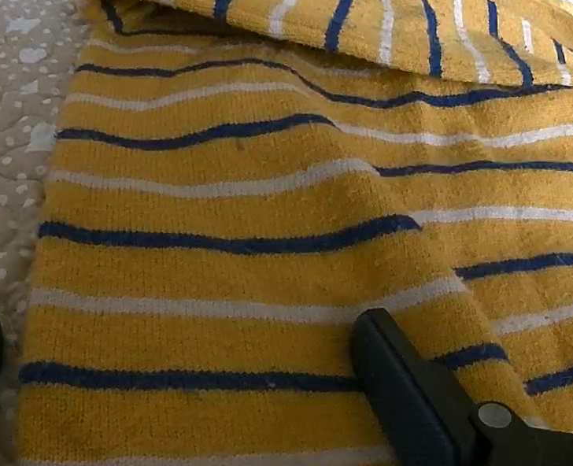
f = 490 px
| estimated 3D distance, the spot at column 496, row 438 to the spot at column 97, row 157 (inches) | 5.2 |
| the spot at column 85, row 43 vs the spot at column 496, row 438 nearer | spot at column 496, row 438 |
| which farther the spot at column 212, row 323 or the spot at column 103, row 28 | spot at column 103, row 28 |
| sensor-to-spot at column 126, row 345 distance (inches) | 3.9 |
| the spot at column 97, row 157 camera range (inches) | 5.5 |
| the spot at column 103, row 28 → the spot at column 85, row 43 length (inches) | 0.5 |
